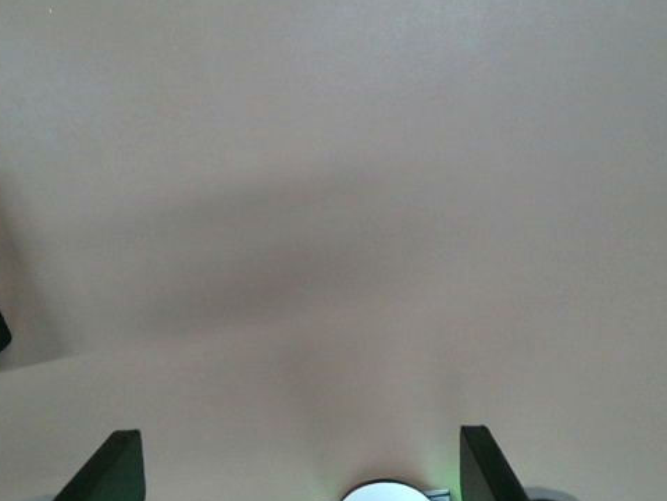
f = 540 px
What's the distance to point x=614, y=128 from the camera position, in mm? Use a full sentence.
Point x=614, y=128 lies at roughly 583 mm from the camera.
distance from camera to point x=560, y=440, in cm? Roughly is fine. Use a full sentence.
The camera sees point x=560, y=440 at a depth of 70 cm.
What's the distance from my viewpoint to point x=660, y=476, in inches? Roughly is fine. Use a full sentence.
Measured from the camera, point x=660, y=476 is 28 in away.
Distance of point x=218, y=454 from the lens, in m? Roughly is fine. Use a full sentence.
The depth of point x=218, y=454 is 0.74 m.
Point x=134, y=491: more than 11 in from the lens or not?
no
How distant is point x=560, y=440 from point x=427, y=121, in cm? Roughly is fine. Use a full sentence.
A straight line from point x=427, y=121 to point x=560, y=440 would be 45 cm long.
